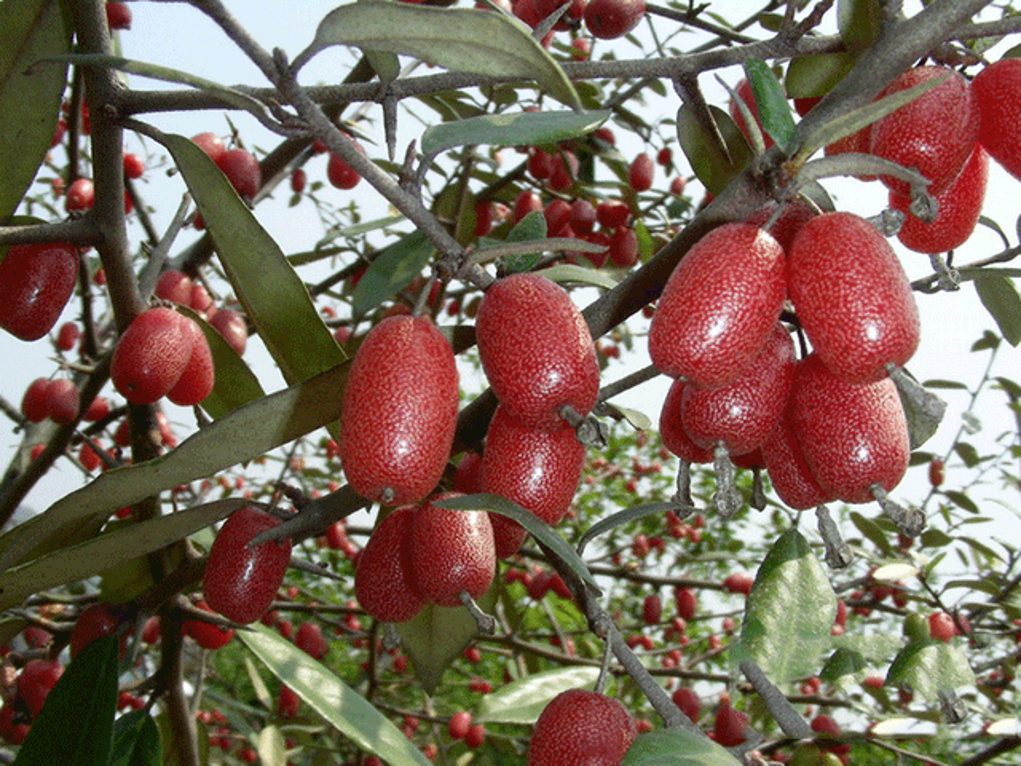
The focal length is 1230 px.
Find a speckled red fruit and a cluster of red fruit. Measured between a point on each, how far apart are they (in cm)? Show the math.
Speckled red fruit: pixel (399, 410), depth ≈ 10.6 cm
Cluster of red fruit: pixel (761, 372), depth ≈ 11.0 cm
Gap in the image plane ≈ 3.2 cm
Depth gap = 11.0 - 10.6 = 0.4 cm
Straight-line distance = √(gap in the image plane² + depth gap²) = √(3.2² + 0.4²) = 3.2 cm
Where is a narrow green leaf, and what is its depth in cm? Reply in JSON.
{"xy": [259, 270], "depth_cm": 14.0}
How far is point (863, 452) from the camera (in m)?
0.109
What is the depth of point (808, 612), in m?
0.129
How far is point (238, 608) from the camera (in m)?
0.140
